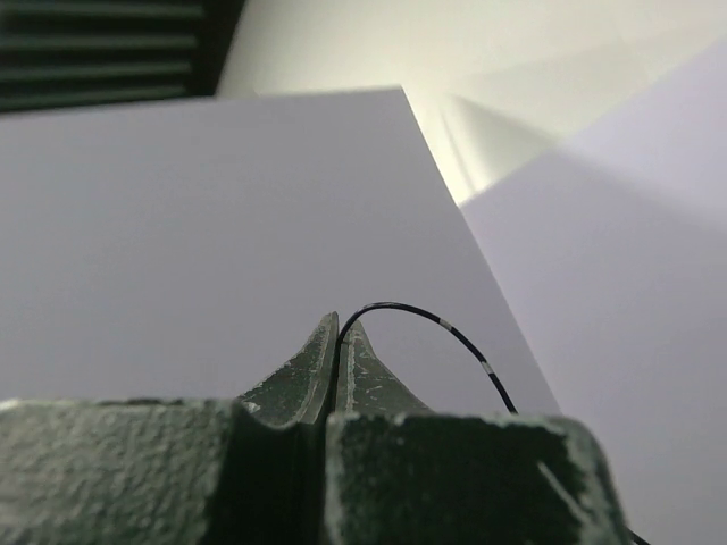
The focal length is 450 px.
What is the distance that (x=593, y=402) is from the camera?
3.121ft

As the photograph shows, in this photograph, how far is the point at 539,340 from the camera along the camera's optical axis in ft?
3.33

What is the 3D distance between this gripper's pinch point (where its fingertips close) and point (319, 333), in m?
0.02

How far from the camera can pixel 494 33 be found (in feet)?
4.01

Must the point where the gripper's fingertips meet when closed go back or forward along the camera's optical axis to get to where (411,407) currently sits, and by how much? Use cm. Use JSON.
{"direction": "back", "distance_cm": 7.2}

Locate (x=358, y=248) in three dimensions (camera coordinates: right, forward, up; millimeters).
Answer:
(-7, 851, 52)

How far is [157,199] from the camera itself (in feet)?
2.22

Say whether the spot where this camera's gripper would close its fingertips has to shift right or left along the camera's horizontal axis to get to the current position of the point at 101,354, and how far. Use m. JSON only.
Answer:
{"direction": "left", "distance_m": 0.334}

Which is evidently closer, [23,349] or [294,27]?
[23,349]

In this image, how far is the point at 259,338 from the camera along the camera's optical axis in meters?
0.69

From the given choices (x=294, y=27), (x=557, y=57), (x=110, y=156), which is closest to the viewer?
(x=110, y=156)

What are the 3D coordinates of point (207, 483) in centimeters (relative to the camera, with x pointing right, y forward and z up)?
(-1.1, 3.2, -1.5)

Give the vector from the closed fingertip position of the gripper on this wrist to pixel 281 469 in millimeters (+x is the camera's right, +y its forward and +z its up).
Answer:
(-3, -100, -4)

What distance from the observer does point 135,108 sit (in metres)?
0.70

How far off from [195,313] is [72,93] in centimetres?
329.6

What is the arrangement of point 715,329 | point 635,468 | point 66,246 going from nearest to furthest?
point 66,246 → point 715,329 → point 635,468

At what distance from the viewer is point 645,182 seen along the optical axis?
29.79 inches

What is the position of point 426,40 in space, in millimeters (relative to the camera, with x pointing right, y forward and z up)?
(209, 1429, 761)

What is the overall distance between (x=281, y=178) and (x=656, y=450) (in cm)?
90.2

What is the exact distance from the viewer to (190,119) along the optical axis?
2.459 feet

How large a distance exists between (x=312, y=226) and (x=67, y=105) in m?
3.17

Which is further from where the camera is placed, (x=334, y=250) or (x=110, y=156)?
(x=334, y=250)

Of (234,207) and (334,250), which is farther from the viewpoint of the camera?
(334,250)

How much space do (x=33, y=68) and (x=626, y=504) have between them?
151.26 inches

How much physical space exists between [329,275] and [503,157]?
2.462 feet

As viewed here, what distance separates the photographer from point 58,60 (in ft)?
9.72

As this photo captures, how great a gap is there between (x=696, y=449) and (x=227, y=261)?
0.91 meters
